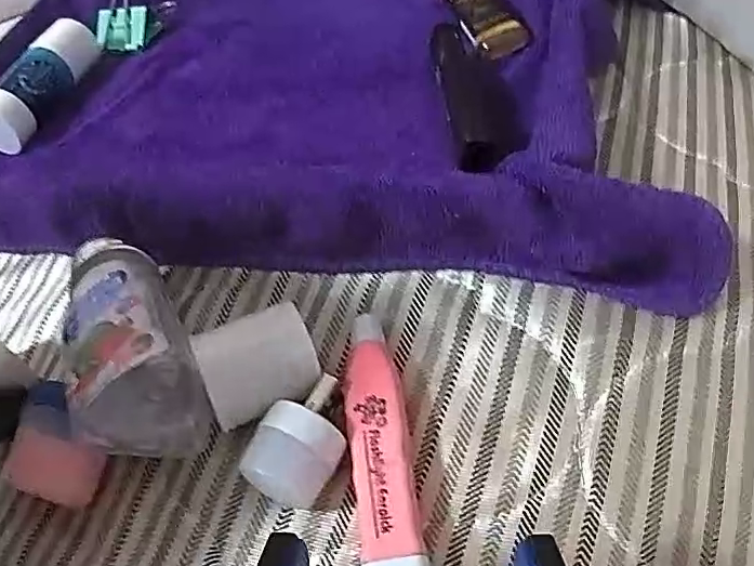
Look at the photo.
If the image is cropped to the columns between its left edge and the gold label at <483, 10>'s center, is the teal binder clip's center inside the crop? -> yes
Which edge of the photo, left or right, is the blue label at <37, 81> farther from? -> right
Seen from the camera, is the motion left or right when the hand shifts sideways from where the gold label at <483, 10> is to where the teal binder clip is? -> left
